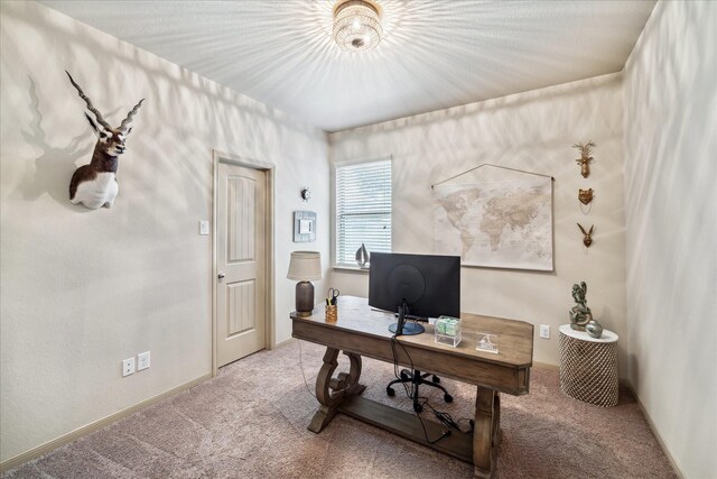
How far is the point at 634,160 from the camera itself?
238 cm

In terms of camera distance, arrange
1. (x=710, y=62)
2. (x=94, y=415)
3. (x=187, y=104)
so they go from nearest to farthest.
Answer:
(x=710, y=62)
(x=94, y=415)
(x=187, y=104)

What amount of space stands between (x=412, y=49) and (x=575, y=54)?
1.30m

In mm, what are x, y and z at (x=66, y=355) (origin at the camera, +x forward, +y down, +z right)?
(1966, 749, -1894)

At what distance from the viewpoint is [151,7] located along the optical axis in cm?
188

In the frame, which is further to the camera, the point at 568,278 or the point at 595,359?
the point at 568,278

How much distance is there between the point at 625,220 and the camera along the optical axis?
103 inches

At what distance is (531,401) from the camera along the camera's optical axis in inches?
95.3

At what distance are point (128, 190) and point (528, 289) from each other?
3.61 metres

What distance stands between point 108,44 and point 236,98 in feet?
3.49

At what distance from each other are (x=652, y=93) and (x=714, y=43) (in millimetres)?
762

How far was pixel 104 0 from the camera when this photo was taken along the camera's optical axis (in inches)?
72.1

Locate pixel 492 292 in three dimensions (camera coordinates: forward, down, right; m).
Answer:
(3.20, 0.56, 1.41)

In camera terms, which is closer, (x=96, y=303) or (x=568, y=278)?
(x=96, y=303)

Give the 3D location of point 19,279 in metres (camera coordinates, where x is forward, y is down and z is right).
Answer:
(1.79, 0.24, -2.01)

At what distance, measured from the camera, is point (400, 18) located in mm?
1963

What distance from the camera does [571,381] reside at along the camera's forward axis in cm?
245

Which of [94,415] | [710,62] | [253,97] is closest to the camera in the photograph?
[710,62]

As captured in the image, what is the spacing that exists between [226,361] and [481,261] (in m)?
2.83

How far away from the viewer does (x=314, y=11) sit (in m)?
1.92

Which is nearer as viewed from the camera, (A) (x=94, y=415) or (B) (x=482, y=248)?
(A) (x=94, y=415)

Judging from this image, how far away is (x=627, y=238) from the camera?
2.56 metres

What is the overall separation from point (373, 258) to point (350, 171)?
254 centimetres
